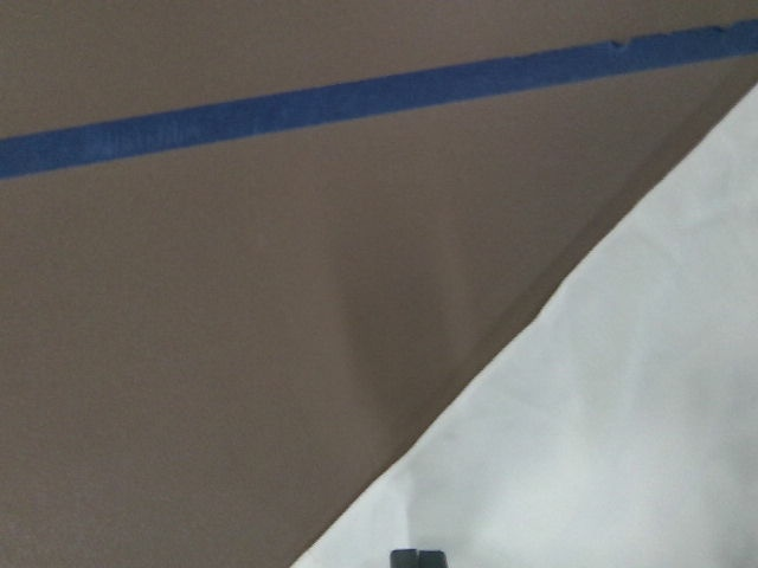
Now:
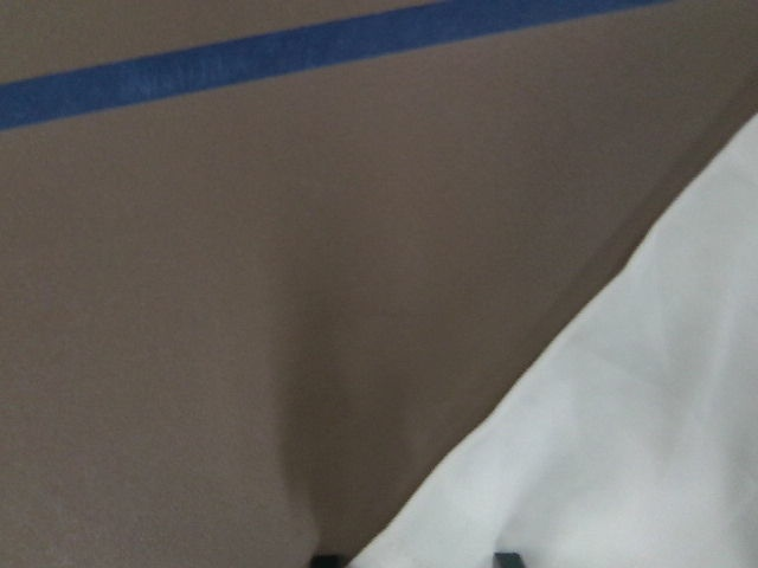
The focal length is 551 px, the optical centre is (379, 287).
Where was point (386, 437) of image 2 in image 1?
[318, 464]
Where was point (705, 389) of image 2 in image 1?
[611, 429]
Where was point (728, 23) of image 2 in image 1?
[636, 102]
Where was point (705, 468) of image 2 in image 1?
[611, 500]
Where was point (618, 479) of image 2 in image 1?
[531, 508]
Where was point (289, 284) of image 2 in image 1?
[232, 325]
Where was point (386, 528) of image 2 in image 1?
[316, 547]
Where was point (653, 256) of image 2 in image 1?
[563, 307]
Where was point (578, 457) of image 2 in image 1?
[494, 487]
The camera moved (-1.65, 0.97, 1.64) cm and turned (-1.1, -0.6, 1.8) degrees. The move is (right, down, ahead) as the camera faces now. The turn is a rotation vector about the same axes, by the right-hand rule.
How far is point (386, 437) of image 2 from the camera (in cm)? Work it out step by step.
Match in image 1: (318, 464)
Lens distortion: small
Corrected for the turn = (318, 464) rotated by (1.1, 0.6, -1.8) degrees = (330, 454)
Disparity in x = 330 - 386 = -56 px
Pixels from centre = 330 - 379 = -49 px
Depth = (focal length * move right - pixels from centre * move ahead) / disparity = (551 * (-1.65) - (-49) * 1.64) / (-56) = (-909.15 - (-80.36)) / (-56) = -828.79 / (-56) = 14.8 cm
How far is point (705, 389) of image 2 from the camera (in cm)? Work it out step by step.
Match in image 1: (611, 429)
Lens distortion: small
Corrected for the turn = (611, 429) rotated by (1.1, 0.6, -1.8) degrees = (621, 411)
Disparity in x = 621 - 705 = -84 px
Pixels from centre = 621 - 379 = 242 px
Depth = (focal length * move right - pixels from centre * move ahead) / disparity = (551 * (-1.65) - 242 * 1.64) / (-84) = (-909.15 - 396.88) / (-84) = -1306.03 / (-84) = 15.5 cm
